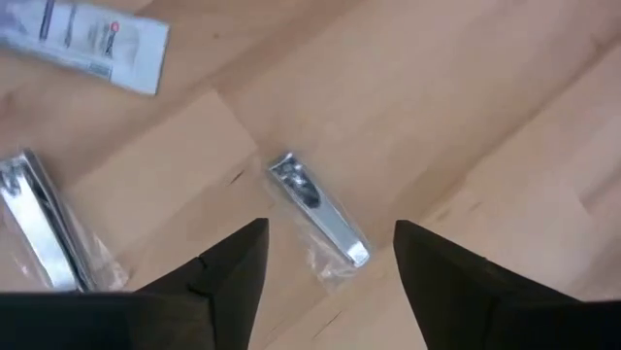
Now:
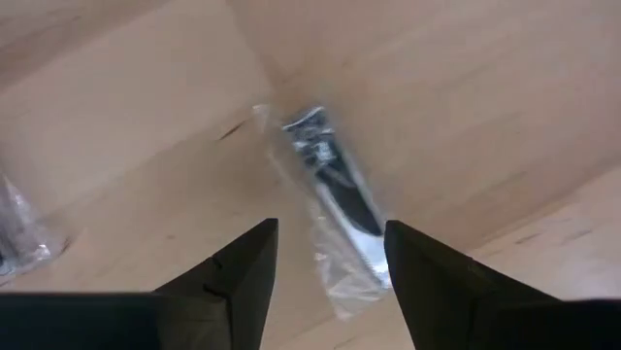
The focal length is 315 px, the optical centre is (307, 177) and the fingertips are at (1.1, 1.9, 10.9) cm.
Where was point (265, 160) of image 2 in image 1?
[263, 191]
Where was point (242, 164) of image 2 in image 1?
[247, 197]
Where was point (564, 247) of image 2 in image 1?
[469, 217]
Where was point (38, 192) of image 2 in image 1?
[113, 239]
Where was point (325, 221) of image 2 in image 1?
[307, 225]
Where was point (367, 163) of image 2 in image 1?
[326, 182]
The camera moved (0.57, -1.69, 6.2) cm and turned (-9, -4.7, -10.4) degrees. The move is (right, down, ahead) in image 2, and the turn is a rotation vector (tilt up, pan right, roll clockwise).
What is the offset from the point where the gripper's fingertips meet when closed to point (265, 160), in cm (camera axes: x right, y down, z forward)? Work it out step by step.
Same point in image 1: (263, 191)
Lens distortion: small
Corrected for the turn = (263, 191) rotated by (9, 4.7, 10.4) degrees = (291, 136)
Disparity in x = 291 - 265 = 26 px
Pixels from centre = 291 - 307 = -16 px
Depth = (focal length * move right - pixels from centre * move ahead) / disparity = (315 * 0.57 - (-16) * 6.2) / 26 = (179.55 - (-99.2)) / 26 = 278.75 / 26 = 10.7 cm
Right of the camera = (x - centre x) * depth / focal length = (265 - 307) * 10.7 / 315 = -1.4 cm
Down from the camera = (y - centre y) * depth / focal length = (160 - 177) * 10.7 / 315 = -0.6 cm
Offset = (right, down, depth) - fingertips = (-1.4, -0.6, 10.7) - (1.1, 1.9, 10.9) = (-2.5, -2.5, -0.2) cm
Would the fingertips close on that exact spot? no
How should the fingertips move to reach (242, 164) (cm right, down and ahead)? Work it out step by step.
Same point in image 1: (247, 197)
Lens distortion: small
Corrected for the turn = (247, 197) rotated by (9, 4.7, 10.4) degrees = (275, 139)
Disparity in x = 275 - 242 = 33 px
Pixels from centre = 275 - 307 = -32 px
Depth = (focal length * move right - pixels from centre * move ahead) / disparity = (315 * 0.57 - (-32) * 6.2) / 33 = (179.55 - (-198.4)) / 33 = 377.95 / 33 = 11.5 cm
Right of the camera = (x - centre x) * depth / focal length = (242 - 307) * 11.5 / 315 = -2.4 cm
Down from the camera = (y - centre y) * depth / focal length = (164 - 177) * 11.5 / 315 = -0.5 cm
Offset = (right, down, depth) - fingertips = (-2.4, -0.5, 11.5) - (1.1, 1.9, 10.9) = (-3.5, -2.4, 0.6) cm
Would the fingertips close on that exact spot? no
